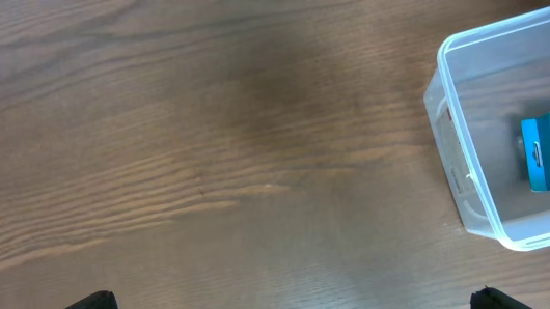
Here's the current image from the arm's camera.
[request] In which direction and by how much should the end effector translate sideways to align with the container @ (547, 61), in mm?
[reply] right 267mm
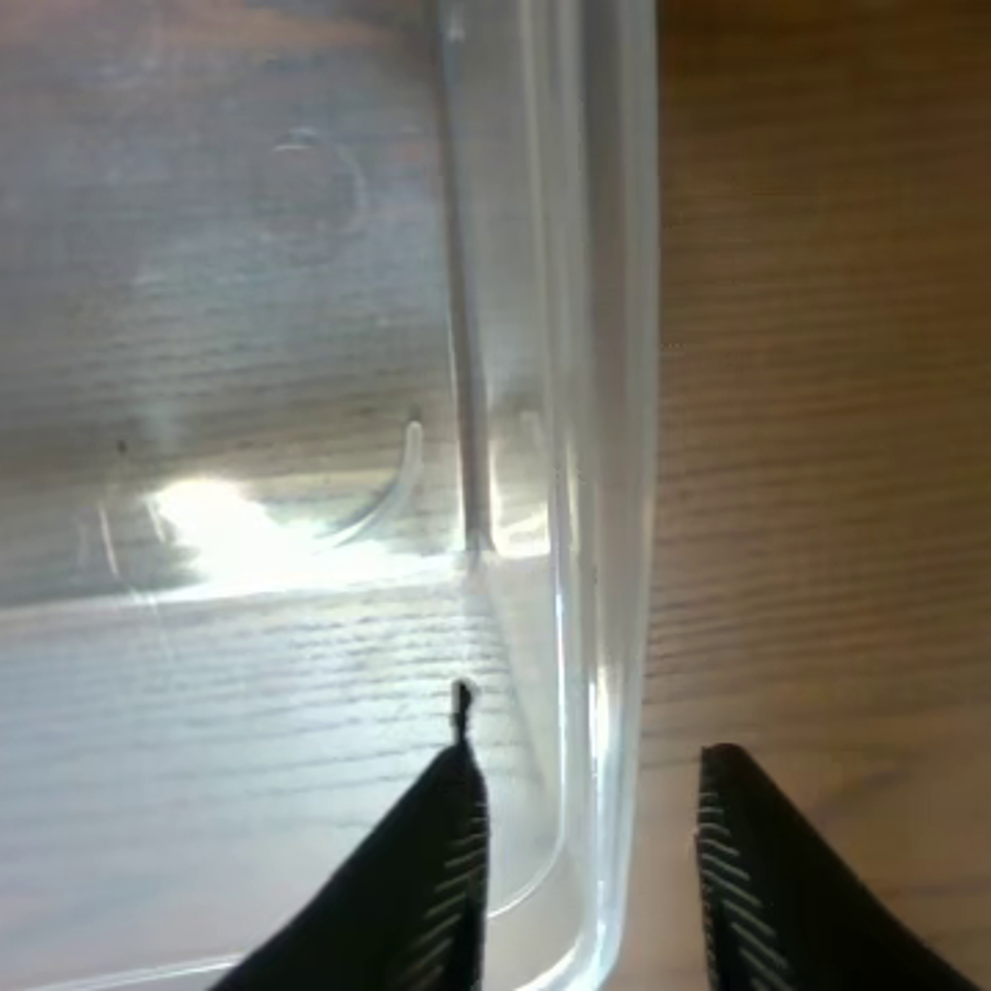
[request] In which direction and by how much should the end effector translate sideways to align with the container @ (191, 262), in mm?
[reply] left 72mm
